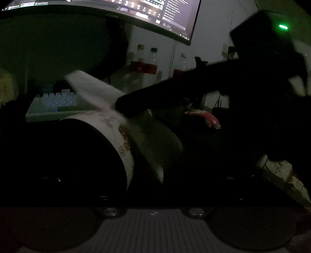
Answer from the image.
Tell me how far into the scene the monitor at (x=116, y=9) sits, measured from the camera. 240 millimetres
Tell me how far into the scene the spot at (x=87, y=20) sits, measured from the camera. 344 millimetres
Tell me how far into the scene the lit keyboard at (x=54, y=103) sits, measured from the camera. 269 millimetres
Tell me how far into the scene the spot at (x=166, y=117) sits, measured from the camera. 388 millimetres
